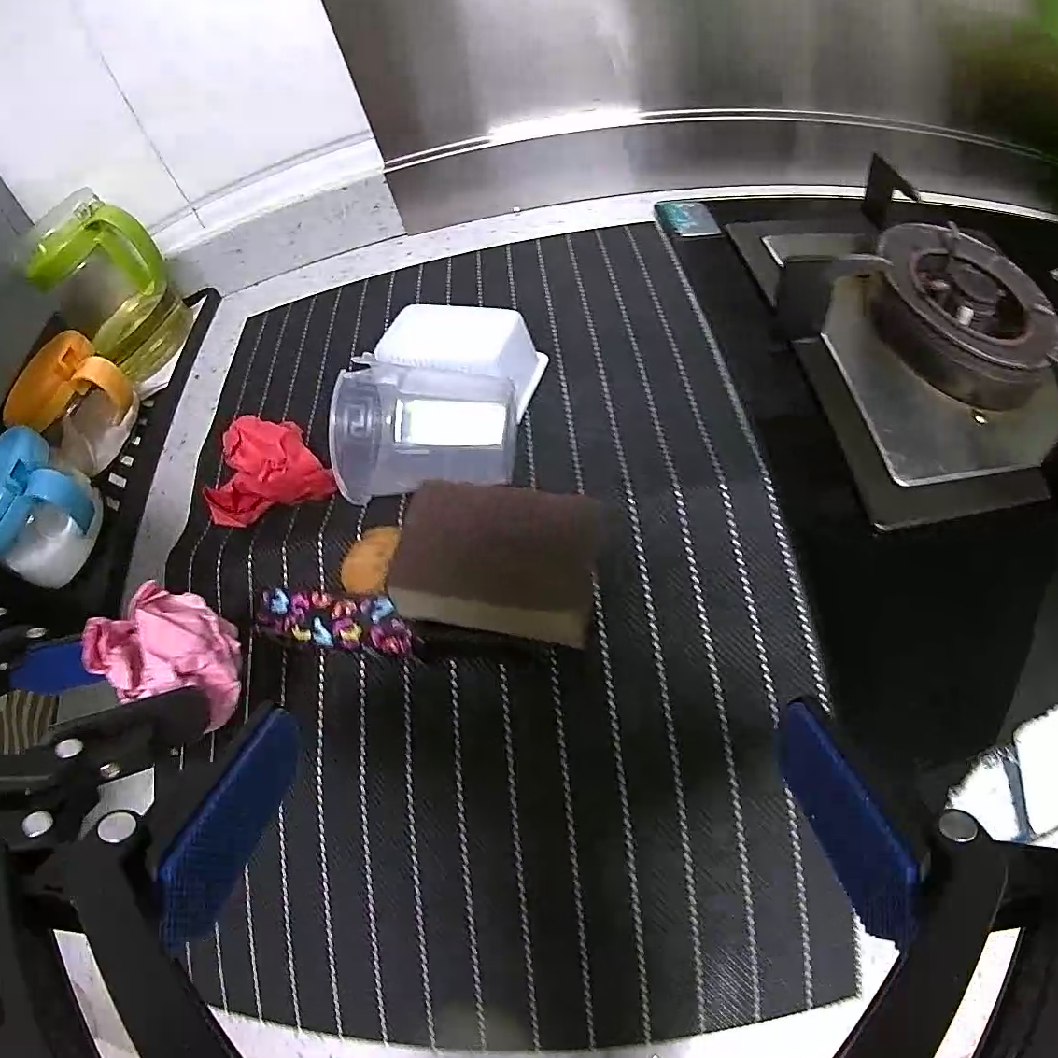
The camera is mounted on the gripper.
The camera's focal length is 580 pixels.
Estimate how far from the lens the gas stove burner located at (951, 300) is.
Estimated at 218 mm.
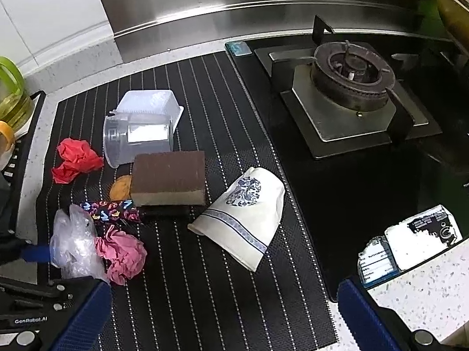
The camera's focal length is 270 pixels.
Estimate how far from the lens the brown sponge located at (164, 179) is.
Estimated at 246 mm.
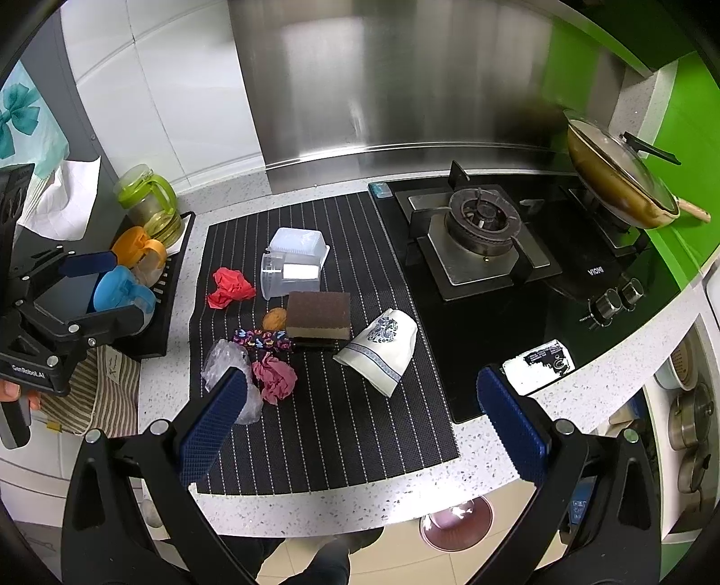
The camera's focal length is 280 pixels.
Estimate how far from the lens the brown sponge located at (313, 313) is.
Estimated at 297 mm.
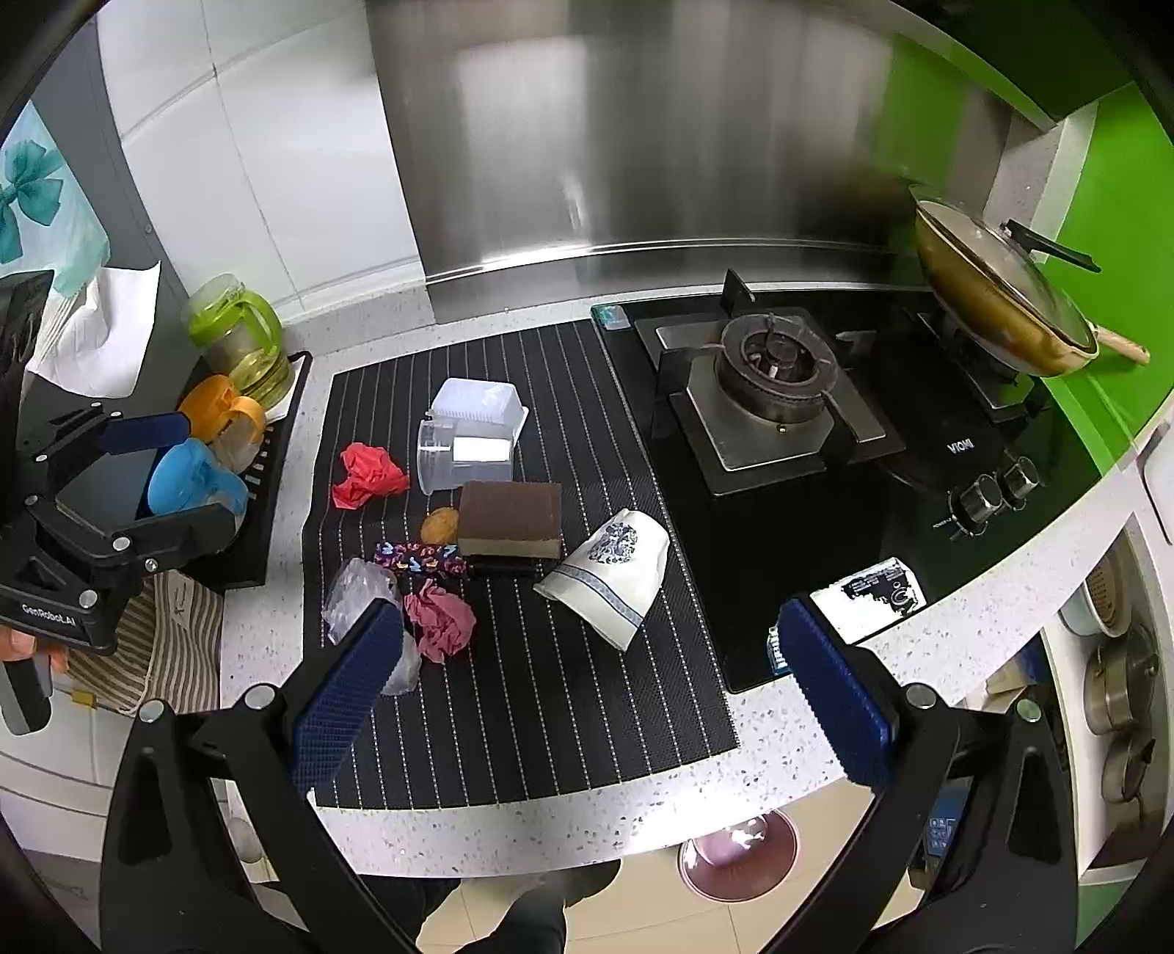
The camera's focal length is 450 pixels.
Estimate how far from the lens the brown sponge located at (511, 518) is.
Estimated at 300 mm.
